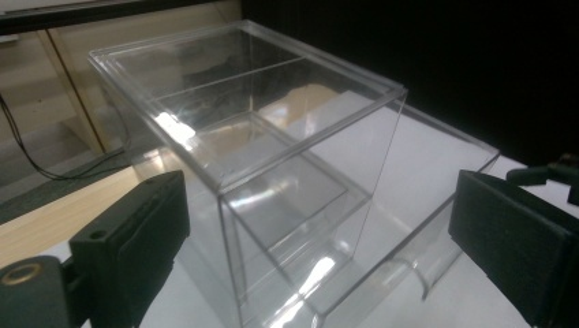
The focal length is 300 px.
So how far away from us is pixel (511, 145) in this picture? 84.9 cm
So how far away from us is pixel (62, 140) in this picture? 146.1 cm
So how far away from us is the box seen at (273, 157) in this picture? 14.2 cm
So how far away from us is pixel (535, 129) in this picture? 78.8 cm
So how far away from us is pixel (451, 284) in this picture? 33.4 cm
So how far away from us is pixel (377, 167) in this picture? 24.1 cm
